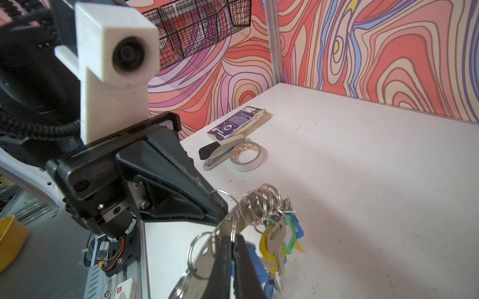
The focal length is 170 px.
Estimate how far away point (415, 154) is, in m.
0.340
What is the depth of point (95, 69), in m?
0.085
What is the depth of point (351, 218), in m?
0.290
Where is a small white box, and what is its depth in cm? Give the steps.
Pixel: (127, 288)
Opposite edges: (116, 288), (135, 288)
Size in the image = 135 - 116 = 19 px
True size ≈ 3.6 cm
Distance from the camera = focal length * true size / size in the image = 170 * 3.6 / 19 = 32.2 cm
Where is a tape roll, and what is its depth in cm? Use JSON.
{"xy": [247, 154], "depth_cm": 48.3}
